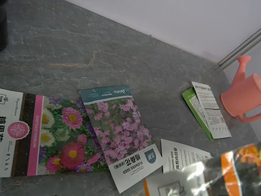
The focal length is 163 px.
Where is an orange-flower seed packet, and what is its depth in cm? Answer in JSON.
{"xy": [252, 183], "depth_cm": 11.6}
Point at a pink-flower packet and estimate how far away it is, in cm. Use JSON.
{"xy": [119, 130], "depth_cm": 30.1}
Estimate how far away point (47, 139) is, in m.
0.232
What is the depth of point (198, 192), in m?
0.108
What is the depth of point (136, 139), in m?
0.311
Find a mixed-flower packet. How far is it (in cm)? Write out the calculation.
Pixel: (27, 133)
Opposite edges: (30, 94), (35, 175)
Span in the image = √((35 - 30)² + (175 - 94)²) = 81 px
Actual span ≈ 11.3 cm
Distance from the camera = focal length · actual span / span in the image = 163 · 11.3 / 81 = 22.7 cm
